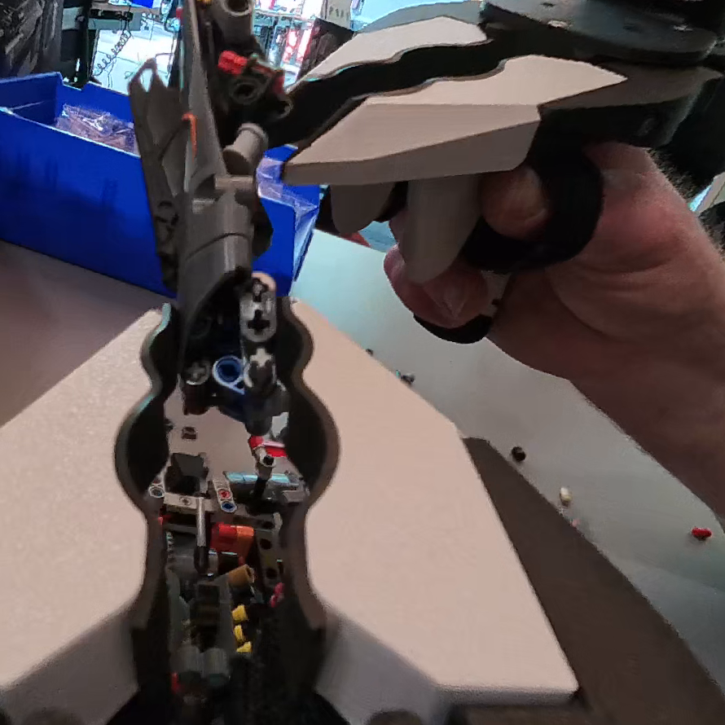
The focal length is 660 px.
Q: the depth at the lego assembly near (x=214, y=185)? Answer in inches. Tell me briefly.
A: From the lens, the lego assembly near (x=214, y=185) is about 5.2 in away.
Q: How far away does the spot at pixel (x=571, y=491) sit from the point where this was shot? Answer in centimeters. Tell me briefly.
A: The distance from the camera to the spot at pixel (x=571, y=491) is 47.1 cm.
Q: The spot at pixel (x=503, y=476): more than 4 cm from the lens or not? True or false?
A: True.
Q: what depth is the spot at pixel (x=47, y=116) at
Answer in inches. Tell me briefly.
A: The spot at pixel (x=47, y=116) sits 23.7 in from the camera.
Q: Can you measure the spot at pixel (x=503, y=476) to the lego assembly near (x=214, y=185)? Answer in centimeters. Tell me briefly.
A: The spot at pixel (x=503, y=476) and the lego assembly near (x=214, y=185) are 8.2 cm apart.
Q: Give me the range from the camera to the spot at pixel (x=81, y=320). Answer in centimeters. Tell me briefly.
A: The camera sees the spot at pixel (x=81, y=320) at a depth of 42.3 cm.
